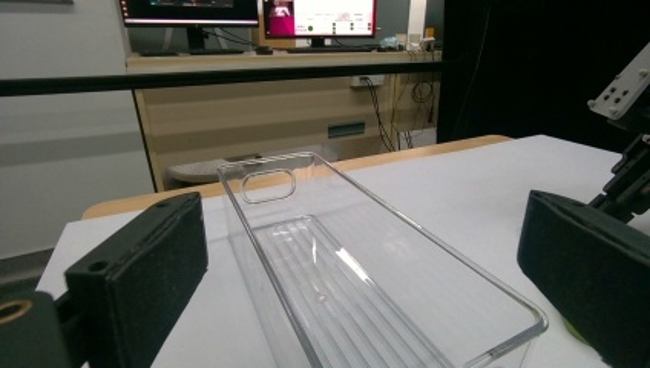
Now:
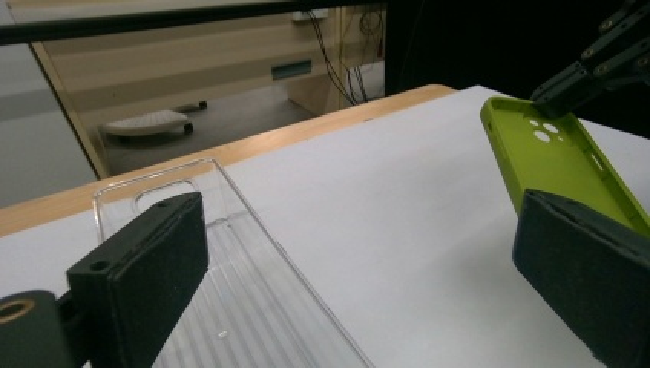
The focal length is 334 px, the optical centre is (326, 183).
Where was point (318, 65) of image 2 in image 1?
[371, 127]
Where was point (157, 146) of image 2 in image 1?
hidden
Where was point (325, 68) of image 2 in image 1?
[378, 130]
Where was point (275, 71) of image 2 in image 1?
[331, 130]
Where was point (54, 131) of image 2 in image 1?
[135, 167]
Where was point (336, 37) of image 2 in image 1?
[389, 103]
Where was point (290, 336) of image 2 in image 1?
[387, 305]
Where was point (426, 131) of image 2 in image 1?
[495, 165]
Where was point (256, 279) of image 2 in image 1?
[347, 260]
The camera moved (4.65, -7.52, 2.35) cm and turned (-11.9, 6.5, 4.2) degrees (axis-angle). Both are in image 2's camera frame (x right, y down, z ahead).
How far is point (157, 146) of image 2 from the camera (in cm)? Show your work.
In image 1: hidden, so can't triangulate
Depth by eye ≈ 173.4 cm
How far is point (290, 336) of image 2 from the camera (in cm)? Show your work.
In image 1: (387, 305)
Lens distortion: small
Without the rotation = (387, 305) rotated by (11.9, -6.5, -4.2) degrees = (352, 227)
Disparity in y = 227 - 336 = -109 px
Pixels from centre = 227 - 183 = 44 px
Depth = (focal length × move down - pixels from centre × move ahead) / disparity = (334 × (-7.52) - 44 × 2.35) / (-109) = (-2511.68 - 103.4) / (-109) = -2615.08 / (-109) = 24.0 cm
